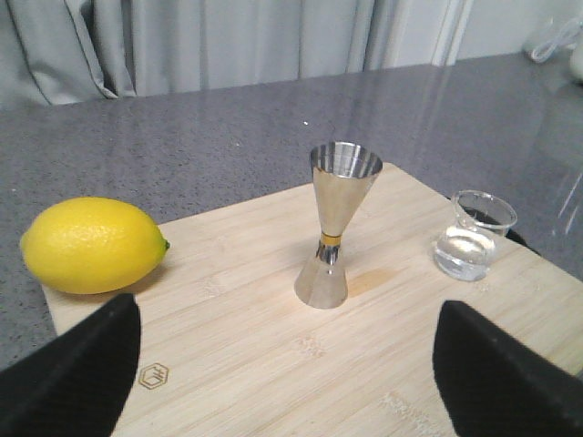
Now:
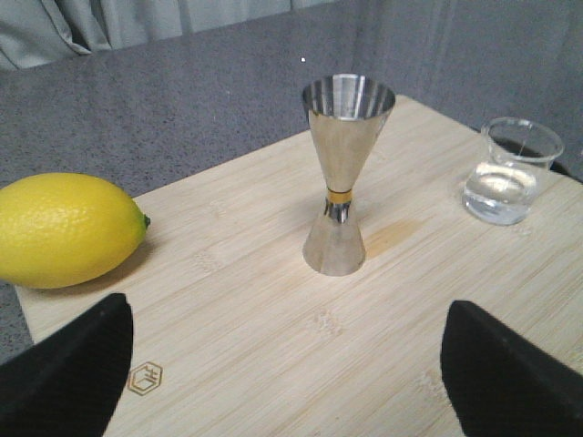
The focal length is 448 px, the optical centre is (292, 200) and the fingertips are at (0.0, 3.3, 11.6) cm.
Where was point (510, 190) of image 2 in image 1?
[473, 252]
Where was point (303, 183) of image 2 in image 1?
[299, 228]
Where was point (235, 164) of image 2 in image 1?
[240, 207]
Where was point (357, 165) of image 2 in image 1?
[348, 216]
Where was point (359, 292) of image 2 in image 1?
[340, 324]
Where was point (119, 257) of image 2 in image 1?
[143, 272]
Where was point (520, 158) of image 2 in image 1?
[481, 224]
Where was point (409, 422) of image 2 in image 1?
[373, 430]
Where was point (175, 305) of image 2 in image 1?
[182, 319]
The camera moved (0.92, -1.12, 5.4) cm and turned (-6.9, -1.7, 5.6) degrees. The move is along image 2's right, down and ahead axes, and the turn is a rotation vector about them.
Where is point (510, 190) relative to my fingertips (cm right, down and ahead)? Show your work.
Same point in image 1: (473, 252)
Lens distortion: small
Without the rotation = (473, 252) rotated by (6.9, 1.7, -5.6) degrees = (489, 180)
Disparity in x = 489 − 510 = -21 px
Pixels from centre = 489 − 292 = 197 px
Depth = (focal length × move right − pixels from centre × move ahead) / disparity = (448 × 0.92 − 197 × 5.4) / (-21) = (412.16 − 1063.8) / (-21) = -651.64 / (-21) = 31.0 cm
Right of the camera ≈ 14.9 cm
Down from the camera ≈ -0.6 cm
Offset = (right, down, depth) − fingertips = (14.9, -0.6, 31.0) − (0.0, 3.3, 11.6) = (14.9, -3.9, 19.4) cm
Between the fingers? no
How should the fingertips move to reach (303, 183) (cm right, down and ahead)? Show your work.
Same point in image 1: (299, 228)
Lens distortion: small
Without the rotation = (299, 228) rotated by (6.9, 1.7, -5.6) degrees = (312, 173)
Disparity in y = 173 − 183 = -10 px
Pixels from centre = 173 − 200 = -27 px
Depth = (focal length × move down − pixels from centre × move ahead) / disparity = (448 × (-1.12) − (-27) × 5.4) / (-10) = (-501.76 − (-145.8)) / (-10) = -355.96 / (-10) = 35.6 cm
Right of the camera = (x − centre x) × depth / focal length = (303 − 292) × 35.6 / 448 = 0.9 cm
Down from the camera = (y − centre y) × depth / focal length = (183 − 200) × 35.6 / 448 = -1.4 cm
Offset = (right, down, depth) − fingertips = (0.9, -1.4, 35.6) − (0.0, 3.3, 11.6) = (0.9, -4.7, 24.0) cm
Between the fingers? no
